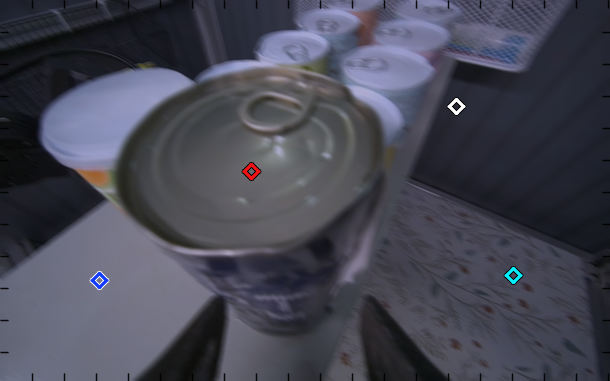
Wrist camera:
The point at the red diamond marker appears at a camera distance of 58 mm.
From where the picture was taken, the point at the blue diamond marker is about 143 mm away.
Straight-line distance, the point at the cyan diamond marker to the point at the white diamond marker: 367 mm.
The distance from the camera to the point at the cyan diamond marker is 465 mm.
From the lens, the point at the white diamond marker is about 474 mm away.
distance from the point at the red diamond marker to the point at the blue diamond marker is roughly 159 mm
